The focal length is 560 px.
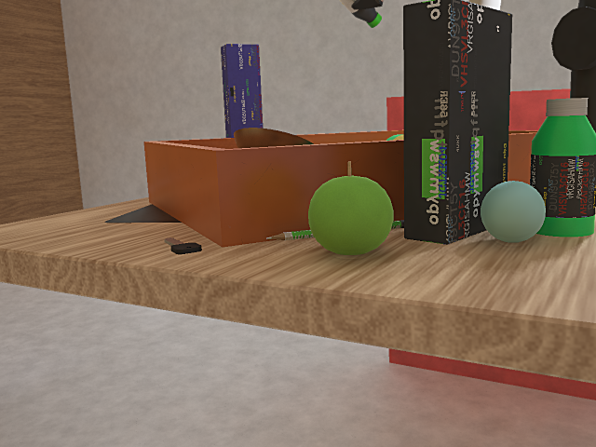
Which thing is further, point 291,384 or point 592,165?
point 291,384

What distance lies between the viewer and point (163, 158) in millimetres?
605

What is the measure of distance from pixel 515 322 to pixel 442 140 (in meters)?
0.176

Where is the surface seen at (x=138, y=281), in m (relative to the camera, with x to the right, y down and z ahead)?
(-0.111, 0.040, 0.397)

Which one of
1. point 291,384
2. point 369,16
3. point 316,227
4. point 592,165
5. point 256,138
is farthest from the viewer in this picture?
point 291,384

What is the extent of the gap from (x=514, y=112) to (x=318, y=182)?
104.5 centimetres

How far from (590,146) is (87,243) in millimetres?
409

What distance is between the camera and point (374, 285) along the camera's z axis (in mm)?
327

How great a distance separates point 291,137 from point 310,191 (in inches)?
5.47

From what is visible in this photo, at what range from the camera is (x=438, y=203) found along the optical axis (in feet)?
1.376

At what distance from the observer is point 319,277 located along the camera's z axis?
349mm

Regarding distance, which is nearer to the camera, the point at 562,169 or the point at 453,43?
the point at 453,43

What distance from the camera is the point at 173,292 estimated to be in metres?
0.382

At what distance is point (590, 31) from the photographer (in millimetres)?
653

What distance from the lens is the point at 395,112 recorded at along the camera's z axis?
1.502 m

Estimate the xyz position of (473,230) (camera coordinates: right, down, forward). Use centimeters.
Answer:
(14.1, 0.6, 44.7)

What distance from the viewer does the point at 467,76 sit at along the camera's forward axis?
16.36 inches
